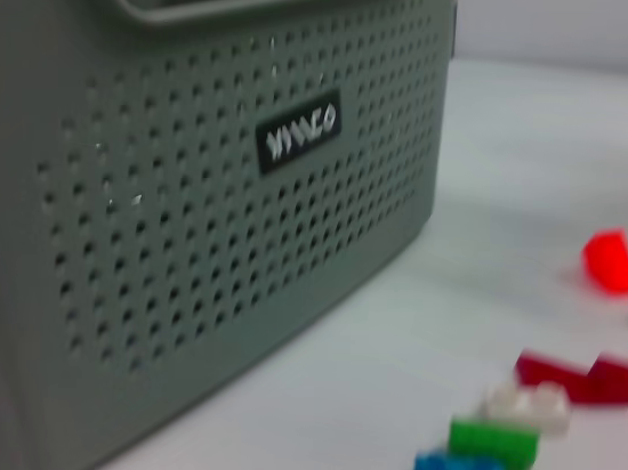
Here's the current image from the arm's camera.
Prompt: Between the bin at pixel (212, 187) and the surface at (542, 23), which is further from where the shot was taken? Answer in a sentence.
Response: That's the surface at (542, 23).

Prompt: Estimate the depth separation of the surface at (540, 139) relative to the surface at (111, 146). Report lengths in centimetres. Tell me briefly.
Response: Roughly 39.5 centimeters.

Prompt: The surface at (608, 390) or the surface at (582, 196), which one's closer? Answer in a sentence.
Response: That would be the surface at (608, 390).

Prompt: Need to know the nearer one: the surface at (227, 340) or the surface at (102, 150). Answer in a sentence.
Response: That's the surface at (102, 150).

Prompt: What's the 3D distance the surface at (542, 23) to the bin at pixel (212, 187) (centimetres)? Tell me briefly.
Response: Straight line: 73.4 centimeters.

